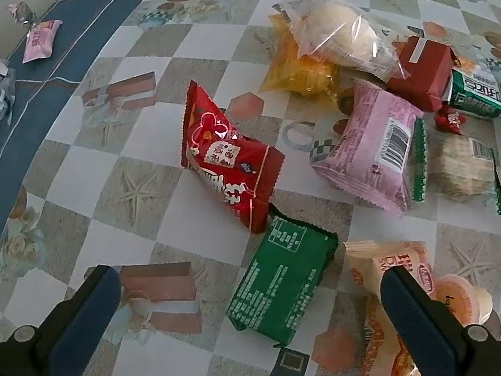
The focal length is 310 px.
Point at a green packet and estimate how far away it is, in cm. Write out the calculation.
Pixel: (293, 255)
Endpoints: (249, 265), (314, 291)
Apparent size = sqrt((314 - 249)^2 + (291 - 265)^2) = 70 px
Physical size ≈ 4.0 cm
Distance from the camera = focal length * physical size / apparent size = 310 * 4.0 / 70 = 17.7 cm
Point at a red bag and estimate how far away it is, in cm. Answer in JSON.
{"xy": [241, 167], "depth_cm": 17.1}
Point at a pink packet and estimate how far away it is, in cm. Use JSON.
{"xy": [368, 160], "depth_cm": 17.6}
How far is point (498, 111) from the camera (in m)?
0.196
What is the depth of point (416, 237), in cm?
18.7
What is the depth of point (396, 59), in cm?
20.0
